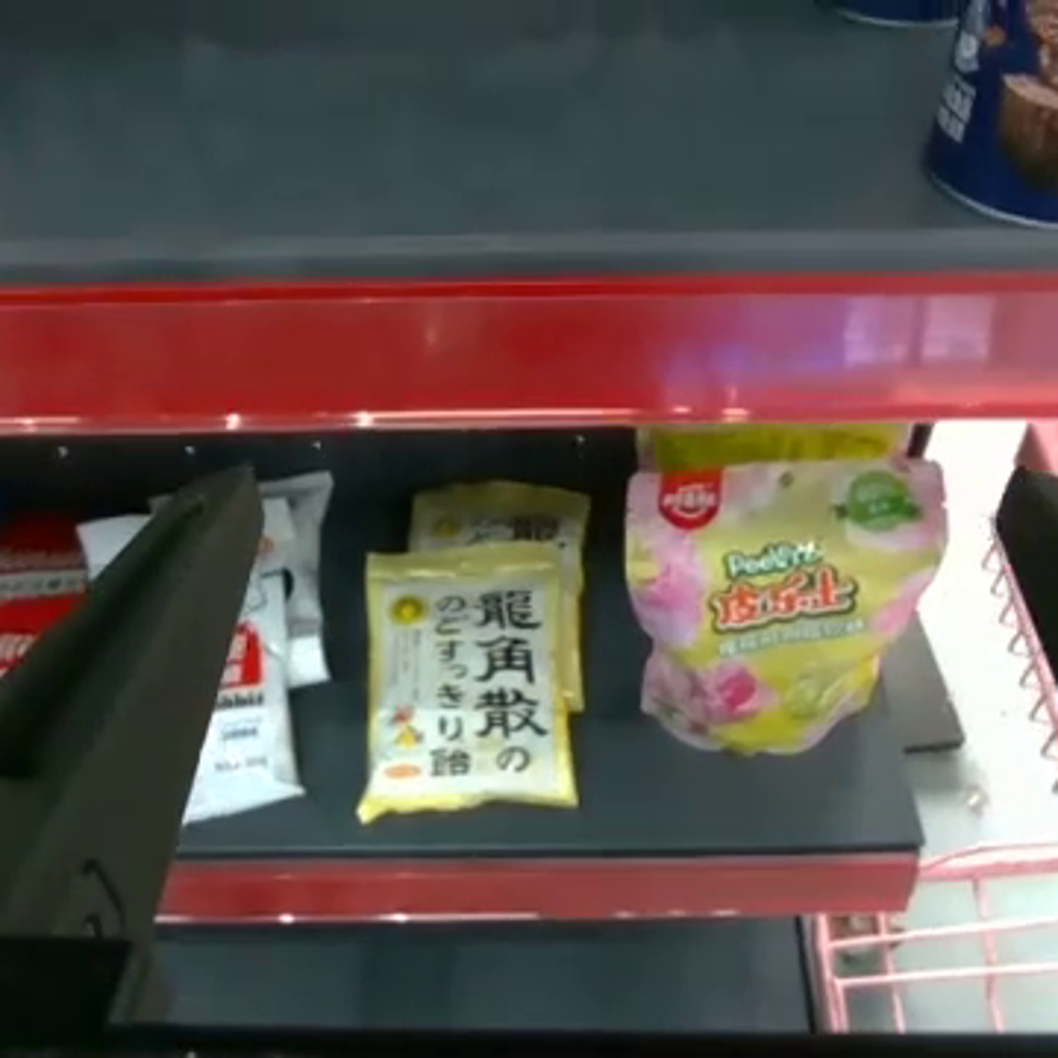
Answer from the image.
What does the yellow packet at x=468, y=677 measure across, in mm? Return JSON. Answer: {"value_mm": 129}
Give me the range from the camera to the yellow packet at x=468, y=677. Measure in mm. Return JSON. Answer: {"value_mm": 626}
